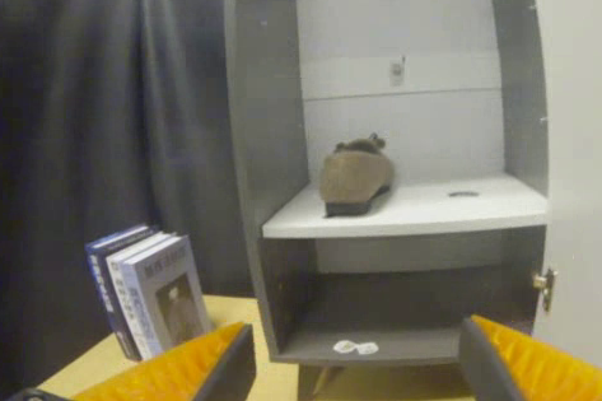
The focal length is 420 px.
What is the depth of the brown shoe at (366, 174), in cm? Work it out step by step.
Physical span ~ 9.4 cm
Edges: (320, 187), (392, 167)
Span in pixels = sqrt((392 - 320)**2 + (187 - 167)**2) = 75 px
Distance = focal length * physical span / span in pixels = 420 * 9.4 / 75 = 52.6 cm
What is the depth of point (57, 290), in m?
0.62
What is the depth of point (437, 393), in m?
0.58
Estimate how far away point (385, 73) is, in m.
0.73
